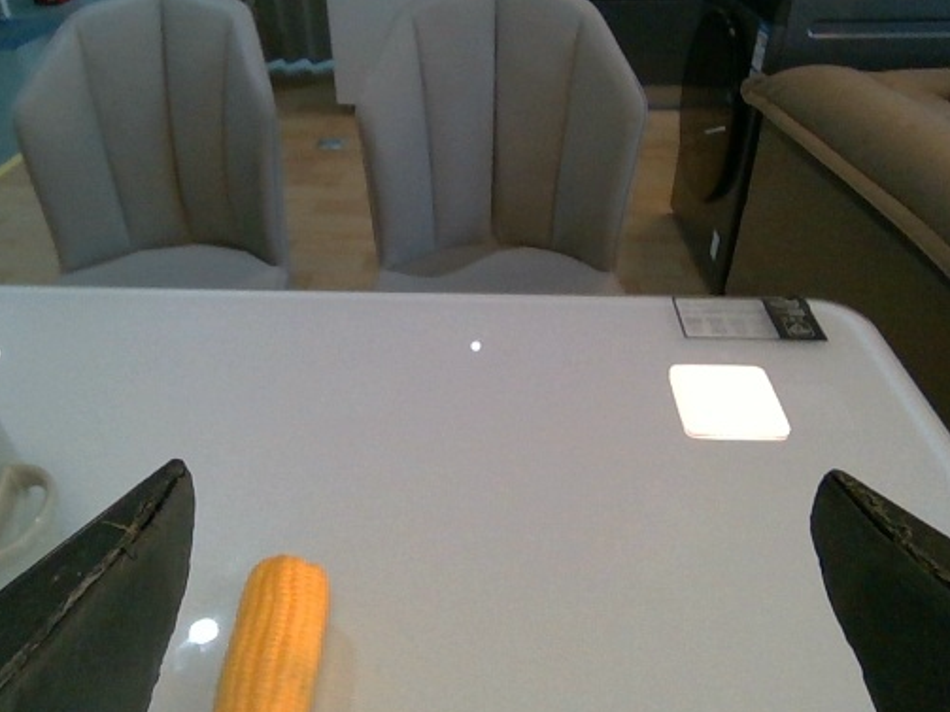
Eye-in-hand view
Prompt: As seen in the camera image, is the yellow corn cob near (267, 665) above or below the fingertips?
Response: Below

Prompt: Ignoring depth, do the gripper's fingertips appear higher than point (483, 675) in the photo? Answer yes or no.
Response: Yes

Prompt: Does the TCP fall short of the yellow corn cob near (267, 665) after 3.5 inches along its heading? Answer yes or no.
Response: Yes

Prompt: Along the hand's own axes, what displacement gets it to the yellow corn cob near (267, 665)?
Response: Left by 0.098 meters / down by 0.278 meters / forward by 0.171 meters

